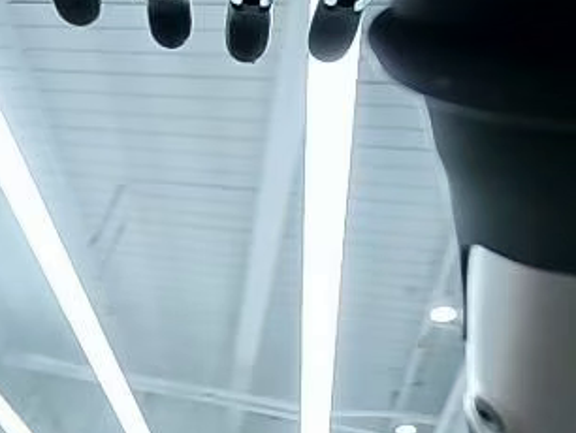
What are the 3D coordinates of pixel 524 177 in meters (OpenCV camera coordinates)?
(0.024, -0.004, 0.065)

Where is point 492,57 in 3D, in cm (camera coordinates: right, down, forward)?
(1.9, -1.5, 5.9)

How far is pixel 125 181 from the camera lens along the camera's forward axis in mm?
1917

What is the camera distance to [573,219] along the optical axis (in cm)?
6.6

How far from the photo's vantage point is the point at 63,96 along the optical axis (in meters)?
1.674

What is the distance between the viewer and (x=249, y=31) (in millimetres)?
178

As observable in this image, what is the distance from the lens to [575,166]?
6.4cm

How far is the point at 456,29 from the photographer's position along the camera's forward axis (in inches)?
2.35

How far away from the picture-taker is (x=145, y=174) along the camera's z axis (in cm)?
188.7

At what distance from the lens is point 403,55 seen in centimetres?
6.5

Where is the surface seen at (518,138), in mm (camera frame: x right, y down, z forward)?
(23, -8, 63)

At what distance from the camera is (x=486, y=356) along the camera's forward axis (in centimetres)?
8.3
